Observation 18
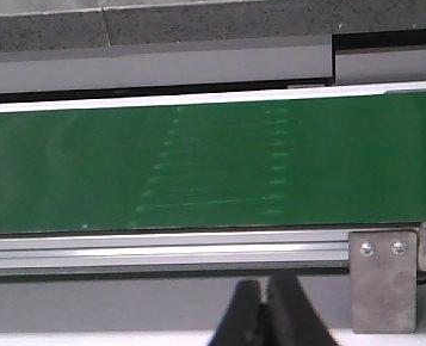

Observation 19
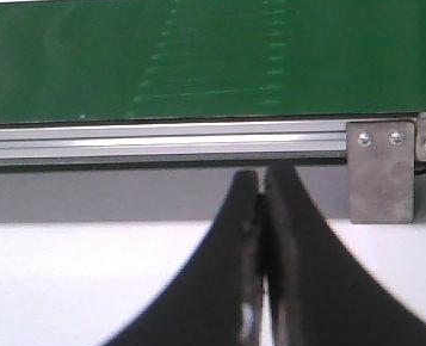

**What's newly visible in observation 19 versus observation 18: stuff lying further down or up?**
down

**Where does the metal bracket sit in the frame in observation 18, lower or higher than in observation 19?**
lower

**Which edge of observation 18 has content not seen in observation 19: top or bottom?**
top

